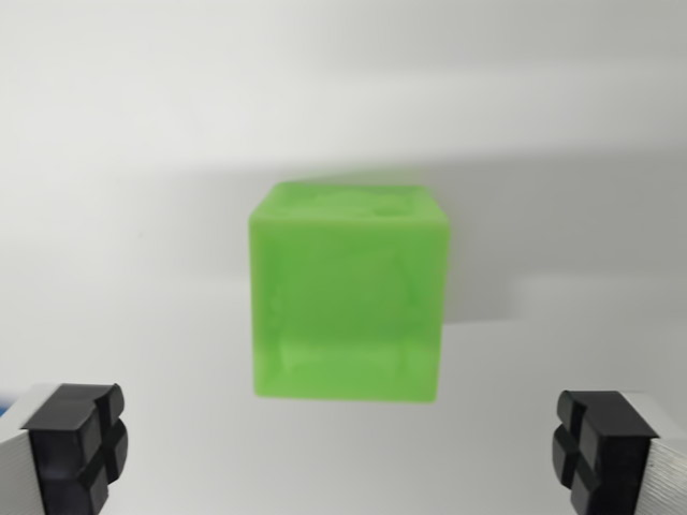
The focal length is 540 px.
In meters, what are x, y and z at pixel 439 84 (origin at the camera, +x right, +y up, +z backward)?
(0.029, 0.057, -0.178)

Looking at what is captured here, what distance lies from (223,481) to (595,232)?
0.172 metres

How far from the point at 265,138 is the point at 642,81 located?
0.124 meters

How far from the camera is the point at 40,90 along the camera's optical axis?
180 mm

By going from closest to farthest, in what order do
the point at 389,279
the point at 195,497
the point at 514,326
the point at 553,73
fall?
the point at 389,279, the point at 553,73, the point at 514,326, the point at 195,497

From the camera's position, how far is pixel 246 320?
0.663 ft

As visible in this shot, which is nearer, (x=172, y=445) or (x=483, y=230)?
(x=483, y=230)

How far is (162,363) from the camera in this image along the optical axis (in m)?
0.207

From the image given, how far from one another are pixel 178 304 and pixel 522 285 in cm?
12.6

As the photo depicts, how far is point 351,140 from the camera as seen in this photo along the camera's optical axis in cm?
18.3

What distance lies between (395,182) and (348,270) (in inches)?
1.97

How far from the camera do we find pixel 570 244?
0.192 m

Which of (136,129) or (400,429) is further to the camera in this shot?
(400,429)

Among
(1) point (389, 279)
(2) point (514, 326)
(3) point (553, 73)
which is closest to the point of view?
(1) point (389, 279)

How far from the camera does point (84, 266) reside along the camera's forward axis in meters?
0.197

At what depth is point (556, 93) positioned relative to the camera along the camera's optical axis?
178mm

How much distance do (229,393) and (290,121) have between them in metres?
0.105

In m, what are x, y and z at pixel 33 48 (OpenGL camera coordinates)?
(-0.102, 0.068, -0.176)

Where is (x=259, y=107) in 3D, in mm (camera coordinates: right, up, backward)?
(-31, 50, -181)

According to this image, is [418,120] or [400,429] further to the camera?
[400,429]

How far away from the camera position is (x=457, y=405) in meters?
0.211

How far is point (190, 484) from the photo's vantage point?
223mm

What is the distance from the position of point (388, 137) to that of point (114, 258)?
0.348 feet
